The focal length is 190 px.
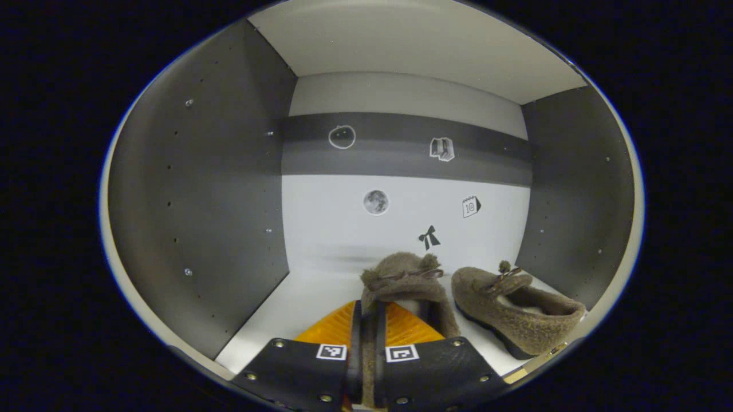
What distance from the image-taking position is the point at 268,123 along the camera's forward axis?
0.206 m

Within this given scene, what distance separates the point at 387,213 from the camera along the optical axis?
10.98 inches

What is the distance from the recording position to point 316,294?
0.828 ft

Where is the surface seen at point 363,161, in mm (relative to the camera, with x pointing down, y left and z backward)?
(-77, 4, -262)

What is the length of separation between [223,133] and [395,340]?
9.39 inches

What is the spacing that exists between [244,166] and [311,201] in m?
0.121

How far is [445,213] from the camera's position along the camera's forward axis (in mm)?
284

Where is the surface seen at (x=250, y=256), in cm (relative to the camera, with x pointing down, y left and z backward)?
(7.2, 14.9, -19.3)

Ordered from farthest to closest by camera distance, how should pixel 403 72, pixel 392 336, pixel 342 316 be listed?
pixel 403 72 → pixel 342 316 → pixel 392 336

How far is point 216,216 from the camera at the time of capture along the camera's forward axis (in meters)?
0.137

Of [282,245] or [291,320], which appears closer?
[291,320]

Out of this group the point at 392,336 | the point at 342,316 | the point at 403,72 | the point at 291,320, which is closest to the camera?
the point at 392,336

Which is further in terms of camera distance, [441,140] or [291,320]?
[441,140]

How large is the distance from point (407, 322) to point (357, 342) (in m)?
0.038

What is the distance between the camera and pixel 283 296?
23.2 cm

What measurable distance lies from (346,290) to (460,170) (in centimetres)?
29.4

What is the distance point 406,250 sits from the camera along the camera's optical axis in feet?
0.963

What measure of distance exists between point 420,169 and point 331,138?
0.476 feet

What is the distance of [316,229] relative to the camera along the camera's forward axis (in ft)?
0.919

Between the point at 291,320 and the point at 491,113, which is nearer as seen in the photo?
the point at 291,320

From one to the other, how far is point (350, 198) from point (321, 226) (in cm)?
6.9

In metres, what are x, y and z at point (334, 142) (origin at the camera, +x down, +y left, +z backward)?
(-0.111, 0.048, -0.255)

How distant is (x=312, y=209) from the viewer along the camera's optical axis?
274 millimetres
